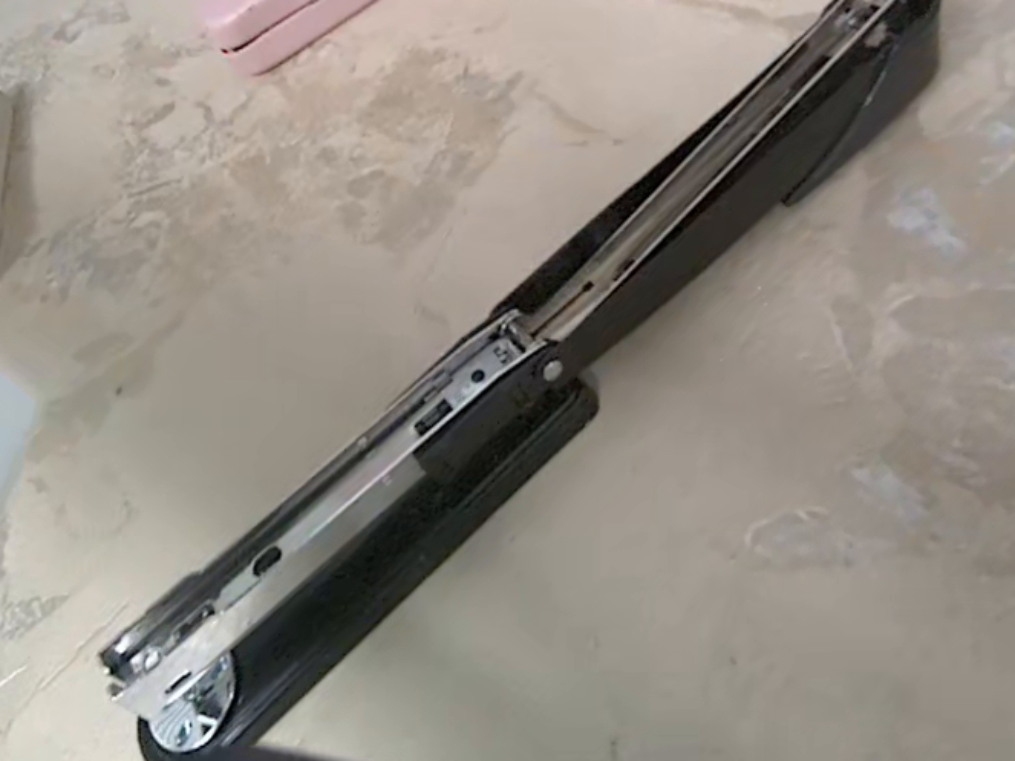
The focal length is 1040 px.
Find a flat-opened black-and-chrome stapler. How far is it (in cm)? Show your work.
Position in the image: (535, 369)
Endpoints: (137, 735), (941, 3)
Size in pixels = sqrt((941 - 137)^2 + (735 - 3)^2) = 1087 px
Real size ≈ 28.3 cm
Distance = focal length * real size / size in pixels = 1040 * 28.3 / 1087 = 27.1 cm
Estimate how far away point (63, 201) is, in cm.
46.9
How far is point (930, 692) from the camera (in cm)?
21.2
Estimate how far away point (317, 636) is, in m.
0.277
